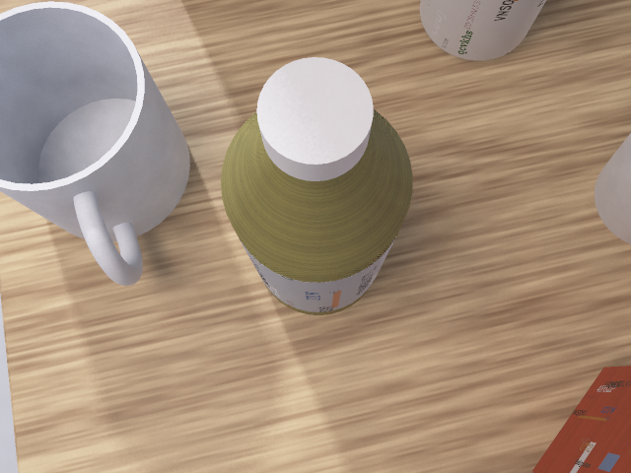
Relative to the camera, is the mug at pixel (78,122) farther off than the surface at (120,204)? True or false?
true
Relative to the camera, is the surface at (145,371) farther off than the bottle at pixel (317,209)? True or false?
true
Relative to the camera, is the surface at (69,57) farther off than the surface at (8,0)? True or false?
false
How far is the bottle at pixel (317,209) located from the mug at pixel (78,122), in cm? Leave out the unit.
22.1
